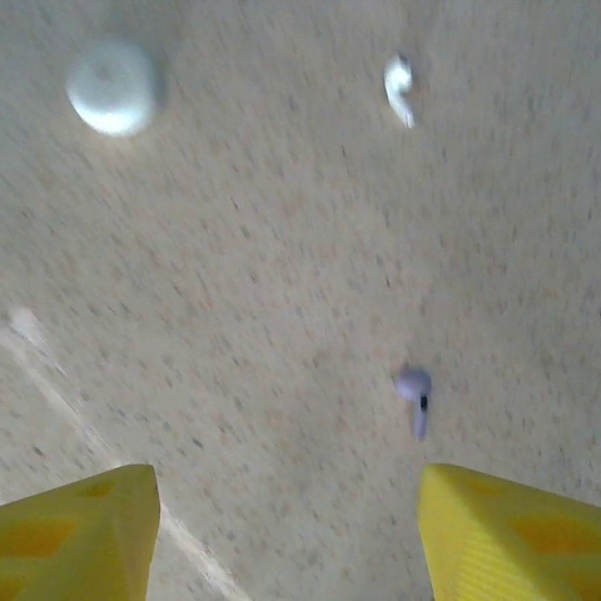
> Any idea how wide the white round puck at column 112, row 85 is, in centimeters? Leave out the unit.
4.7
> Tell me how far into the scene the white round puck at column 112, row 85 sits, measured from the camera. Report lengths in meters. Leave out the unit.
0.252
